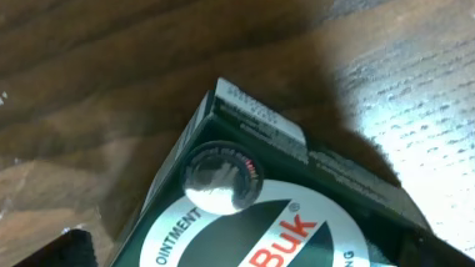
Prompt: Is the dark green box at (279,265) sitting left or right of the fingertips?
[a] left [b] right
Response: [b]

